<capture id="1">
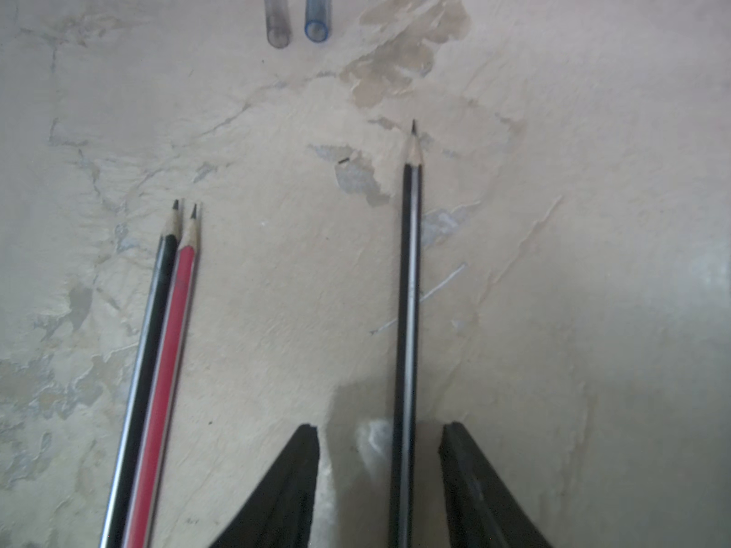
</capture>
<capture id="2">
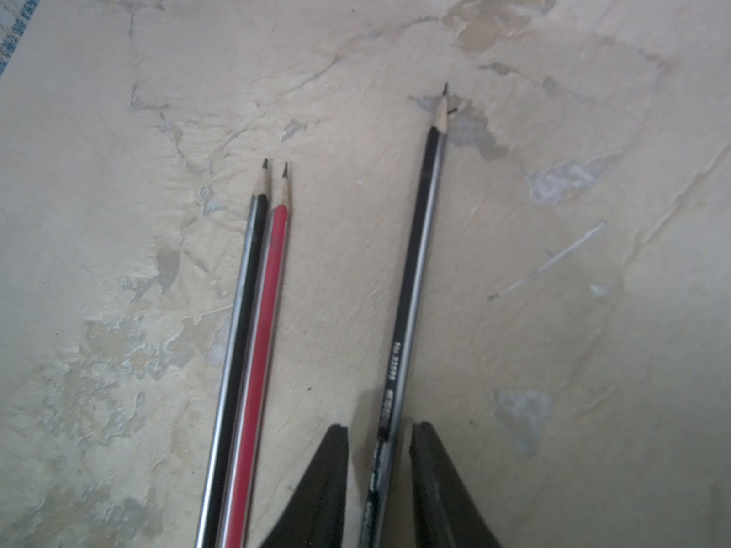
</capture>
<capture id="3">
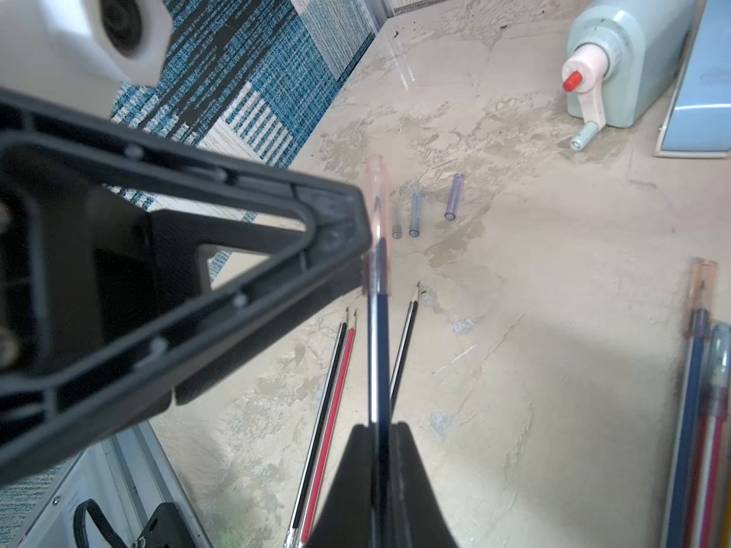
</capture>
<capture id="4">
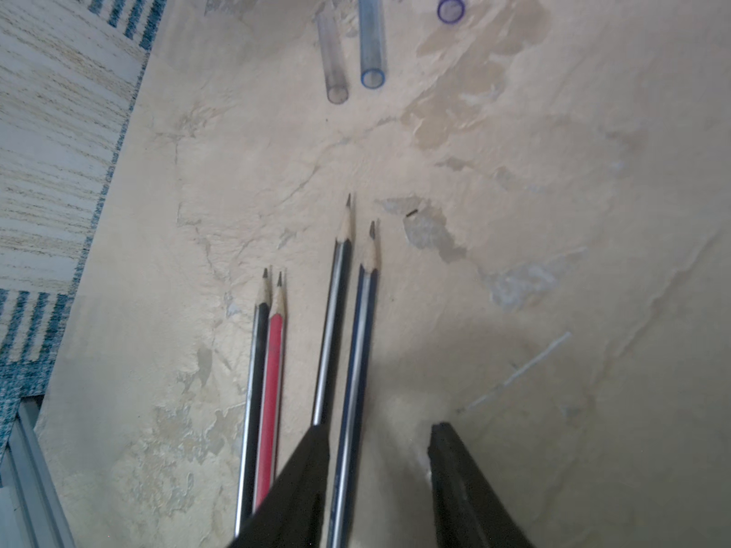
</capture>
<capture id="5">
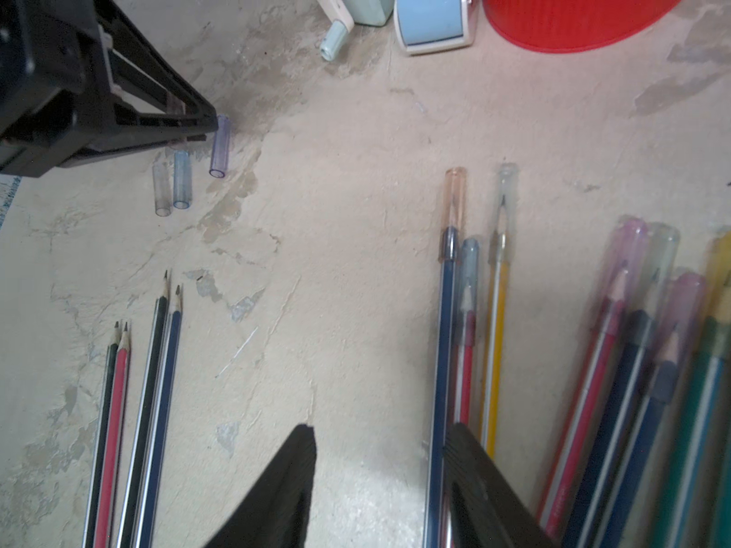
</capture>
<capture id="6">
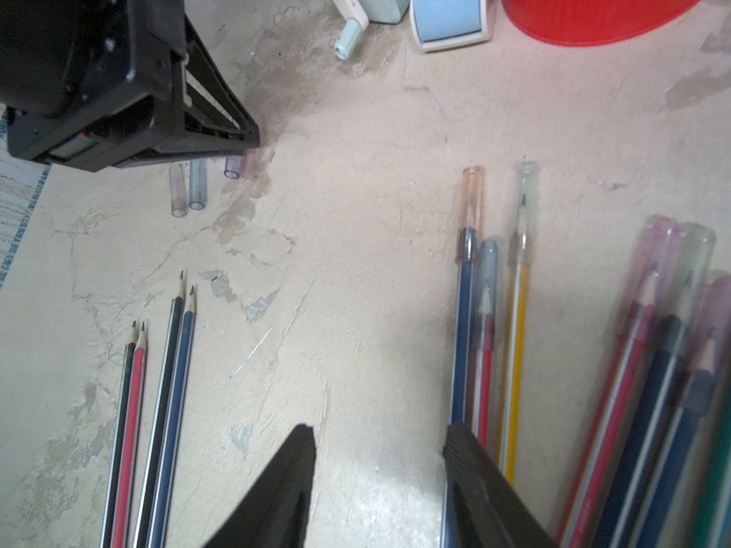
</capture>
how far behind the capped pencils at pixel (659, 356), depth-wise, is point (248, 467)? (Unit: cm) 6.8
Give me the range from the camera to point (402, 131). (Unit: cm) 18.8
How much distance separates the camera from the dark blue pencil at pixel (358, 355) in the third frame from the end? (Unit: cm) 11.8
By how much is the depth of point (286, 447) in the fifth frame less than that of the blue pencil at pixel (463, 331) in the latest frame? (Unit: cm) 5.6
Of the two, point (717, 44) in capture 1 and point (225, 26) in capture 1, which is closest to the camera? point (717, 44) in capture 1
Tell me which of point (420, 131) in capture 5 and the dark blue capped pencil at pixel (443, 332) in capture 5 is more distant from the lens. point (420, 131) in capture 5
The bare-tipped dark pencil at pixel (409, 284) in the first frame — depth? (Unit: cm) 11.0
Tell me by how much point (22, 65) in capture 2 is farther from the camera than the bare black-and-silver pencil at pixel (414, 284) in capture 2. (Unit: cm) 11.9
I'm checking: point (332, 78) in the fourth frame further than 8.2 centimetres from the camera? Yes.
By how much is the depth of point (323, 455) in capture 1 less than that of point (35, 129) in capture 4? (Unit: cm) 18.7
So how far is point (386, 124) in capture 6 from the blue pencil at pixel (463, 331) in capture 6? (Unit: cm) 12.9
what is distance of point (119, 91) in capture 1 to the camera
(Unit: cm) 17.4
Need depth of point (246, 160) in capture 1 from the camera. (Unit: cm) 14.2
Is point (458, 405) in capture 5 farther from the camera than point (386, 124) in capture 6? No.
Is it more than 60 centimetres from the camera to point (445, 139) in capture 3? No.
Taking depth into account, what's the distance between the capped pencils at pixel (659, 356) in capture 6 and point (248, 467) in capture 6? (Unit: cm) 20.1
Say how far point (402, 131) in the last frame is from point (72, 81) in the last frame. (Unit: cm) 15.1
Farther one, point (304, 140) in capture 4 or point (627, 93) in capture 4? point (304, 140) in capture 4
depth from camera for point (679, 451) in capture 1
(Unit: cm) 8.3
